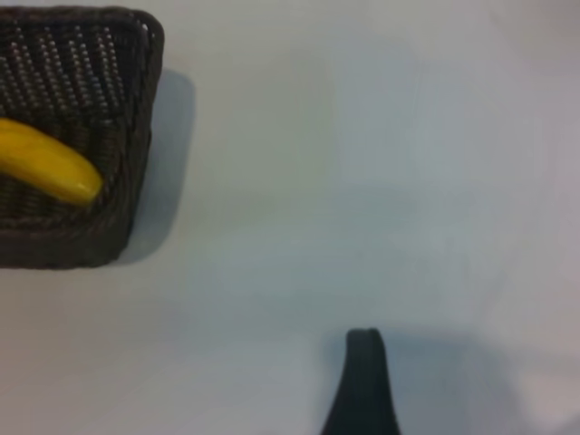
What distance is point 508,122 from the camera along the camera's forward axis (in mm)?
487

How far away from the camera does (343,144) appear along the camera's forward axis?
0.474m

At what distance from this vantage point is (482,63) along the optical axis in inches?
21.62

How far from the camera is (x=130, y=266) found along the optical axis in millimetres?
397

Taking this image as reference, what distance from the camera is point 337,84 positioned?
0.531 metres

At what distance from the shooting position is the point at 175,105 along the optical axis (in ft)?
1.699

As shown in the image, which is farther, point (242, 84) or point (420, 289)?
point (242, 84)

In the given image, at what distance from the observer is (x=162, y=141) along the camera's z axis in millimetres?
484

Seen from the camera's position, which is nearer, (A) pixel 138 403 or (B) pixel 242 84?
(A) pixel 138 403

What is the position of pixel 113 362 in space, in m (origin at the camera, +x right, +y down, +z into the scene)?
(-0.131, 0.113, 0.343)

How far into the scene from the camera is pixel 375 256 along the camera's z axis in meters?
0.409

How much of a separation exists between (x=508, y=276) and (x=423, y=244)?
0.240 feet

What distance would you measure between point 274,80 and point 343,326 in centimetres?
30.2

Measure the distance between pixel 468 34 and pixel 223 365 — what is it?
494 mm

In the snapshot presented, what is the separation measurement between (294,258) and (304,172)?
9.3 cm

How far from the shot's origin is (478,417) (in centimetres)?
32.0

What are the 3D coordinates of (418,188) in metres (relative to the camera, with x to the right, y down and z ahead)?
(0.119, -0.018, 0.441)

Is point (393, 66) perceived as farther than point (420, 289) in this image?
Yes

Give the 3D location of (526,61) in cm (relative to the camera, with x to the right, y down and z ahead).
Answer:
(27.5, -17.3, 55.4)

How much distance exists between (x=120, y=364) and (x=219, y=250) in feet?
0.394

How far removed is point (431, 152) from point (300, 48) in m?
0.219
